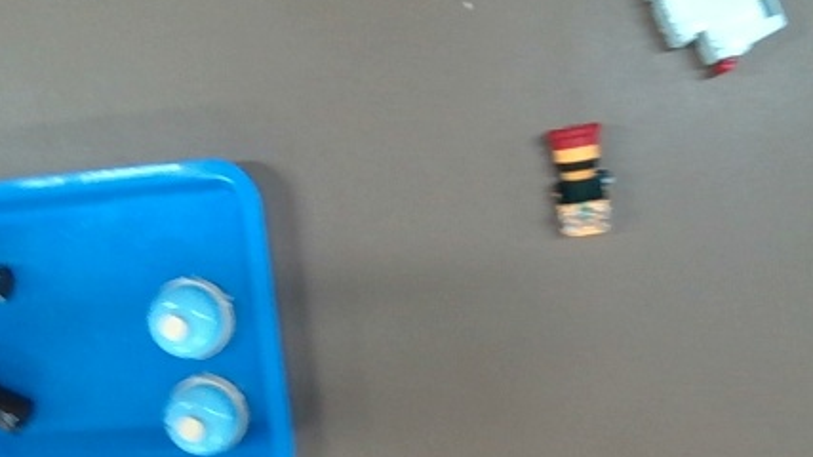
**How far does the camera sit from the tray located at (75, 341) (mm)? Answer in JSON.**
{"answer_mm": 619}

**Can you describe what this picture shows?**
A slightly blurry view from above of a blue tray holding two round light-blue objects with white knobs and some black items, with a small red, orange and black object and a pale object with a red tip lying outside it.

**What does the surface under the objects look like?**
A plain grayish-brown surface

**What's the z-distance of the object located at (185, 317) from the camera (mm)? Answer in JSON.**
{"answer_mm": 559}

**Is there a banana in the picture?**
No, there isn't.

